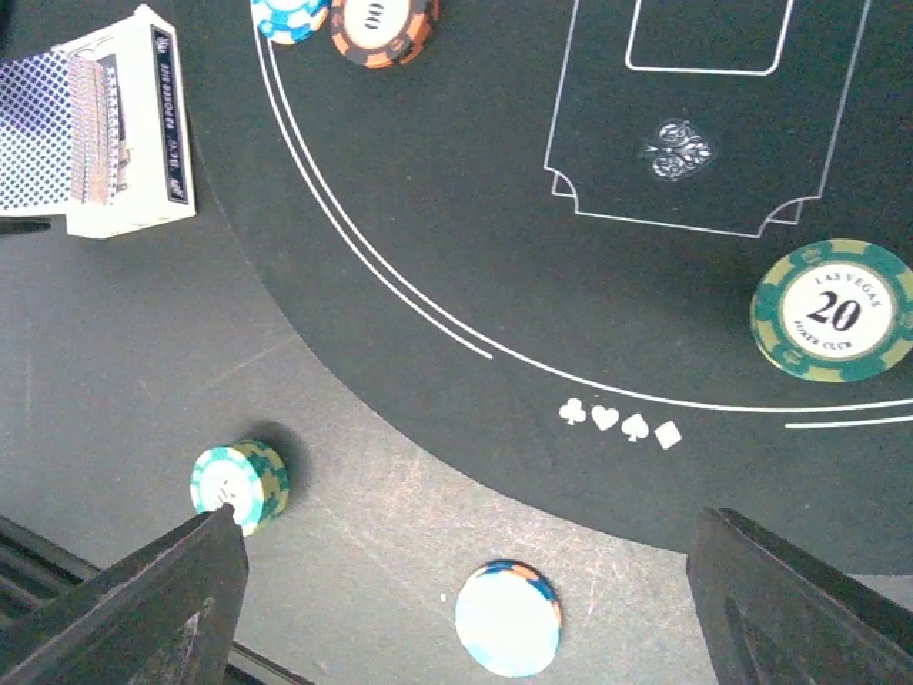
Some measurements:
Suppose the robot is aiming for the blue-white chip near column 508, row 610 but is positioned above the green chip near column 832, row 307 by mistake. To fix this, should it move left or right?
left
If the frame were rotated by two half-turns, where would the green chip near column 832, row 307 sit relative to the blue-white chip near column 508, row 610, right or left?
right
